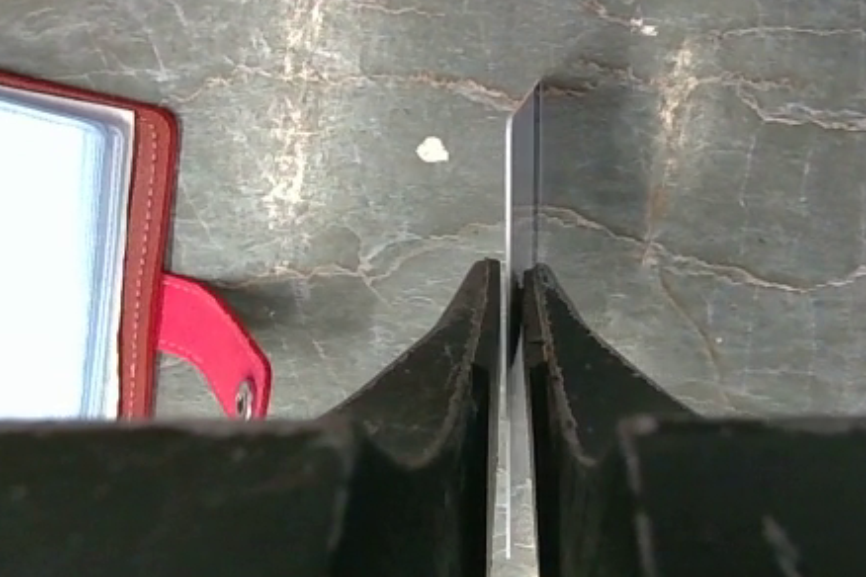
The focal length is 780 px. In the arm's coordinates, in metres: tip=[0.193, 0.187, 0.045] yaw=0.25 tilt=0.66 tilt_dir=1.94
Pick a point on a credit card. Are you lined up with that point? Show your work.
Credit card: at (524, 168)
Where the gripper would land if it went straight down: (524, 230)
Gap right in the image: about 0.001 m
Gap up in the image: about 0.014 m
Image right, in the arm's axes = (cos(yaw), sin(yaw)) = (cos(0.25), sin(0.25)) = (0.969, 0.247)
Image up, in the arm's axes = (-sin(yaw), cos(yaw)) = (-0.247, 0.969)
Move = gap right * image right + gap up * image up = 0.001 * (0.969, 0.247) + 0.014 * (-0.247, 0.969) = (-0.002, 0.014) m
Target = tip + move = (0.193, 0.187) + (-0.002, 0.014) = (0.191, 0.201) m
Length of the move = sqrt((-0.002)^2 + 0.014^2) = 0.014 m
Lined up (within 0.02 m)? 0.014 < 0.02, so yes
